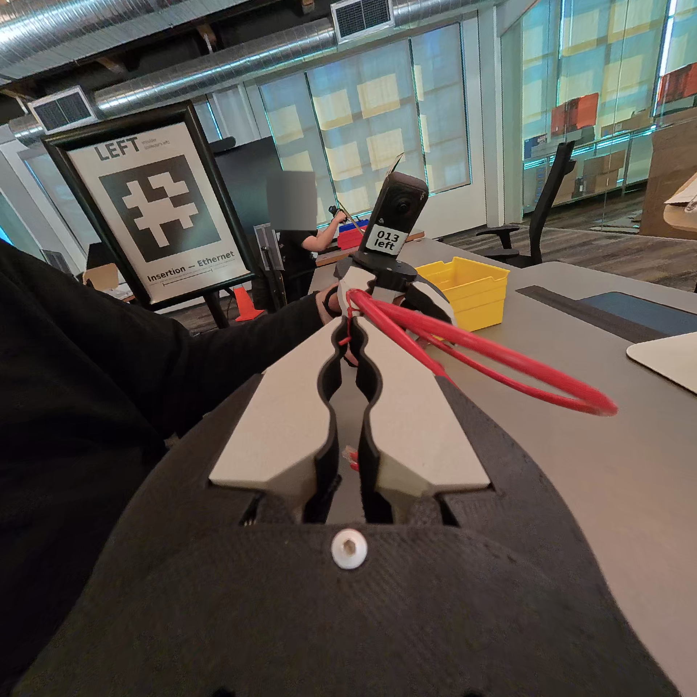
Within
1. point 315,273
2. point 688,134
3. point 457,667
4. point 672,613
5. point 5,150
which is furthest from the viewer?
point 5,150

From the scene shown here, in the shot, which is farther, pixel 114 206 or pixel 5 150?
pixel 5 150

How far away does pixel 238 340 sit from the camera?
0.431 meters

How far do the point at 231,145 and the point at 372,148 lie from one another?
2361 millimetres

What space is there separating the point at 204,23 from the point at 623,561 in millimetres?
5079

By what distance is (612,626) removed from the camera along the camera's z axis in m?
0.045

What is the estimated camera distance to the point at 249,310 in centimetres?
384.5

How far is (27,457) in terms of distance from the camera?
0.244 meters

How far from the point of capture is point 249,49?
11.257 ft

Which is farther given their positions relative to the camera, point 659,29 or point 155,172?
point 659,29

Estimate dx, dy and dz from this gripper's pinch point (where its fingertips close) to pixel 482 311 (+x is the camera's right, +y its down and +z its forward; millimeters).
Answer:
(251, -54, 393)

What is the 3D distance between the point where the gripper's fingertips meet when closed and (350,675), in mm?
128

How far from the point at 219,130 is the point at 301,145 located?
3.878ft

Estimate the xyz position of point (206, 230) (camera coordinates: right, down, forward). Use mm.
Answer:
(-279, -232, 576)

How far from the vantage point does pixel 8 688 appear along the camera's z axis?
17.9 centimetres

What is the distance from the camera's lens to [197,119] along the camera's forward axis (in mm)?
511

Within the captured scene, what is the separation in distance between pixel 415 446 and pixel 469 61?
6080mm

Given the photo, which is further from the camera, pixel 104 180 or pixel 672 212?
pixel 104 180

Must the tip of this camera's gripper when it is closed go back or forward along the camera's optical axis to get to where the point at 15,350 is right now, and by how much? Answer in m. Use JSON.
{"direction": "forward", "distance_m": 0.112}

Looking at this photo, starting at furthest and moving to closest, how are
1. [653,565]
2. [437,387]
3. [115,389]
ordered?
[115,389] → [653,565] → [437,387]

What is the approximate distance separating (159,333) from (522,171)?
5.697 metres

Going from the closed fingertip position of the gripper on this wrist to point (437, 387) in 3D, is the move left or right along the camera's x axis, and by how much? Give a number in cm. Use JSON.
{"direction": "right", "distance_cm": 2.7}

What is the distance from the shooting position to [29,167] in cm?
403.2

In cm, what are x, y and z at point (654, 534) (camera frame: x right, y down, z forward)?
(23.1, 14.1, 22.1)

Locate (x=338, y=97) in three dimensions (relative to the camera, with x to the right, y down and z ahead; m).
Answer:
(-0.143, -3.713, 4.332)

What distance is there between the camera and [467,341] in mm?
120

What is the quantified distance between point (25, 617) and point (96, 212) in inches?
23.19
